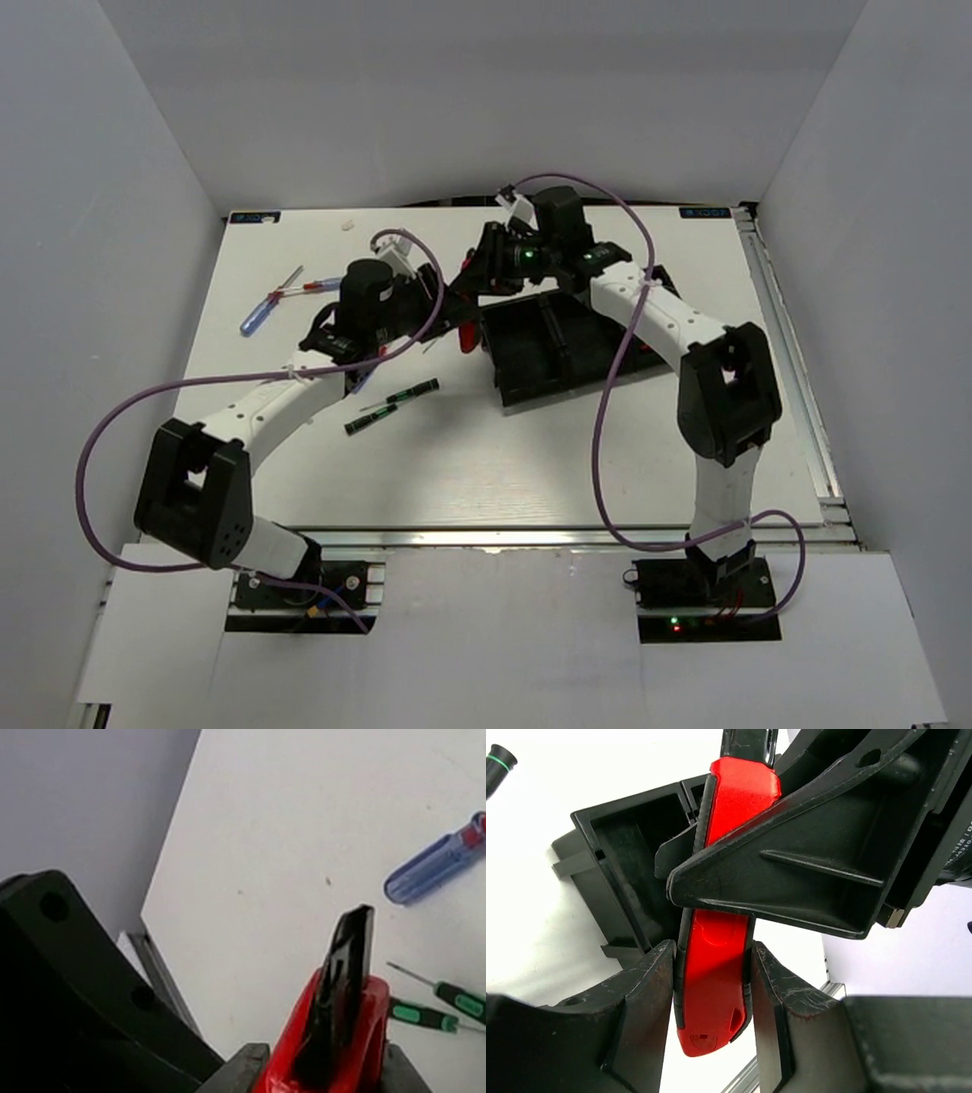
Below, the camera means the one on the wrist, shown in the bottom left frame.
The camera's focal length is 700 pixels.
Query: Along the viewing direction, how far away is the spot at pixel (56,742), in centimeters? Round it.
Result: approximately 67 centimeters
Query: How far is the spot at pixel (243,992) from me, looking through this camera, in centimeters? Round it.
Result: approximately 58 centimeters
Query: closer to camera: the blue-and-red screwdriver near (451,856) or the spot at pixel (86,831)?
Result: the blue-and-red screwdriver near (451,856)
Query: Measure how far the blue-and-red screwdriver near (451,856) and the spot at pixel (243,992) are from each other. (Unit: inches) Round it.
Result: approximately 10 inches
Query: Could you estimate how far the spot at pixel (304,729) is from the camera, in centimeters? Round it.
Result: approximately 53 centimeters
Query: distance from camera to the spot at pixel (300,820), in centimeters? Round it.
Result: approximately 52 centimeters
